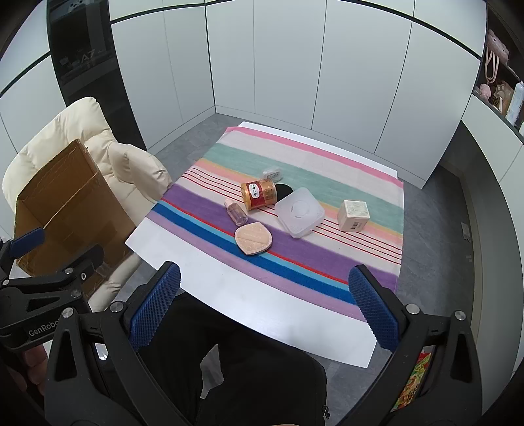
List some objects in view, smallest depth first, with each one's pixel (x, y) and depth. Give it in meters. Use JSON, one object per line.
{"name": "striped tablecloth", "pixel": [314, 268], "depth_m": 0.347}
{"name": "white small box", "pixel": [353, 216], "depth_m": 0.358}
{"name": "translucent plastic container", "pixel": [299, 212], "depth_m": 0.380}
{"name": "orange canister", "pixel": [255, 194], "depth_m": 0.393}
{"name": "clear plastic bottle", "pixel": [236, 213], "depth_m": 0.398}
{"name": "black round lid", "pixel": [283, 190], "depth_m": 0.453}

